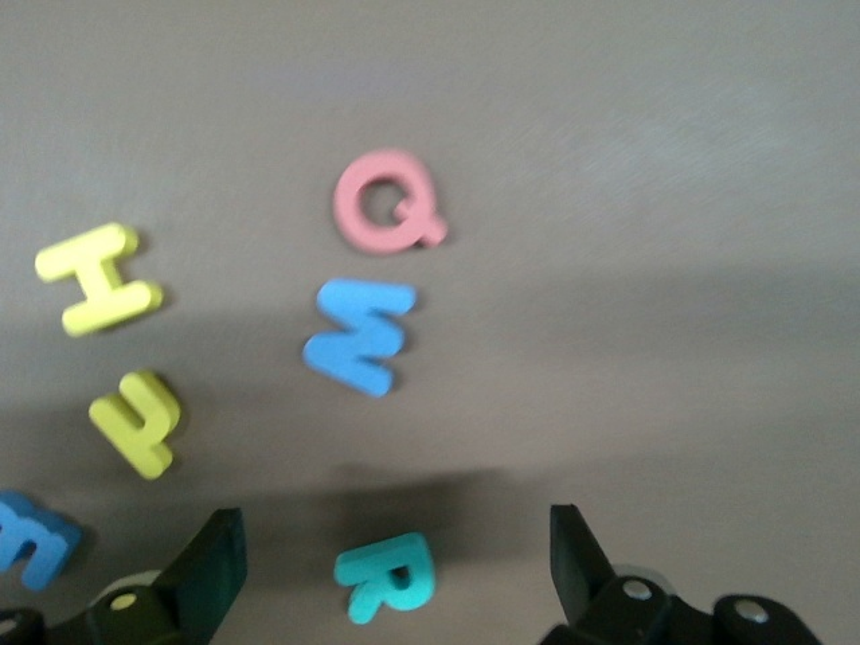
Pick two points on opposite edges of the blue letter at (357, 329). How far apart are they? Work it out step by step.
Physical size ≈ 3.5 cm
Edge pixels: (343, 382), (371, 282)
Size in pixels = √((371 − 343)² + (382 − 282)²) = 104 px
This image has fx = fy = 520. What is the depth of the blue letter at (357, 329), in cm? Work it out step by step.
Depth = focal length × physical size ÷ size in pixels = 520 × 3.5 ÷ 104 = 17.5 cm
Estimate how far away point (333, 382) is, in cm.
18.6
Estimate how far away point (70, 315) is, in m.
0.174
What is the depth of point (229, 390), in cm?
18.6
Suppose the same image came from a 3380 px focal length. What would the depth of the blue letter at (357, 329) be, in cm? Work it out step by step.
Depth = focal length × physical size ÷ size in pixels = 3380 × 3.5 ÷ 104 = 113.8 cm
